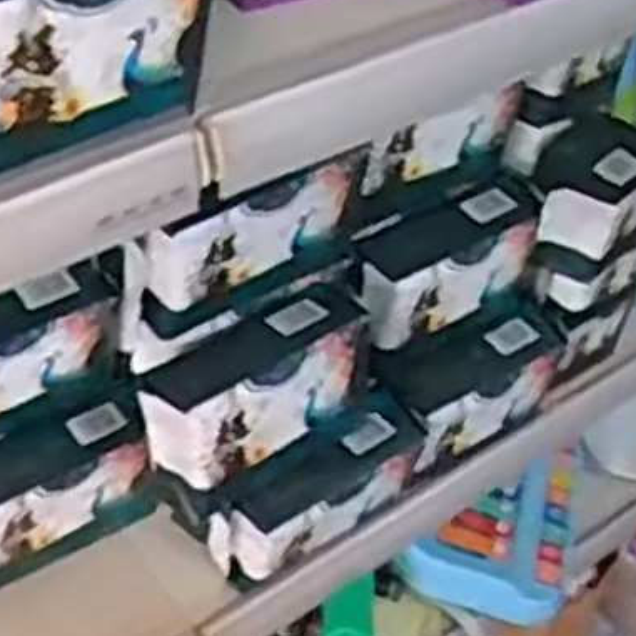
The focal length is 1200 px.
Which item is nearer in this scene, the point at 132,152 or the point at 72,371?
the point at 132,152

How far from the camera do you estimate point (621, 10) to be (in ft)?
2.302

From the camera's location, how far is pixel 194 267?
647mm

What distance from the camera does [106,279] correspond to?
70.2cm

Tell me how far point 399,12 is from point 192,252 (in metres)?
0.167

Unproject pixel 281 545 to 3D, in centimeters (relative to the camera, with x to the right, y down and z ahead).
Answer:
(-2.3, 13.8, 73.7)

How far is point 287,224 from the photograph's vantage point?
679 millimetres

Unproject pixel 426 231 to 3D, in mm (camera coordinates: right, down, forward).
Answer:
(69, -56, 777)

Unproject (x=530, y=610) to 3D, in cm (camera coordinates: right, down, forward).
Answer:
(18.8, 26.1, 111.0)

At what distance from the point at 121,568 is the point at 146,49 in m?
0.409

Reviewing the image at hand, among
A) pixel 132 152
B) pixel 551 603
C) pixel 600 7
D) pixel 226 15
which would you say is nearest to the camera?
pixel 132 152

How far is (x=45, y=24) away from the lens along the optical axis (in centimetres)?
42.7

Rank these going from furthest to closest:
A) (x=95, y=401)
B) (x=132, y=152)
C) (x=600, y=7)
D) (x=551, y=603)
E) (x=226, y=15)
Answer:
(x=551, y=603) → (x=95, y=401) → (x=600, y=7) → (x=226, y=15) → (x=132, y=152)

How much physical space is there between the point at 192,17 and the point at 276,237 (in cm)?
22.4

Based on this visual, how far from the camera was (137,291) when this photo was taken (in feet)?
2.260

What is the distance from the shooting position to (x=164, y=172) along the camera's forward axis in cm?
52.0

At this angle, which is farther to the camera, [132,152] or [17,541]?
[17,541]

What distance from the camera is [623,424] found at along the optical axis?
1167 millimetres

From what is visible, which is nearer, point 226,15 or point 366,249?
point 226,15

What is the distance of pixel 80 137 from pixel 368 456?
348 mm

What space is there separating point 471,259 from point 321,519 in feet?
0.620

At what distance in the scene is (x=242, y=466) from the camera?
2.289 ft

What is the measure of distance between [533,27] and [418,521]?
382 millimetres
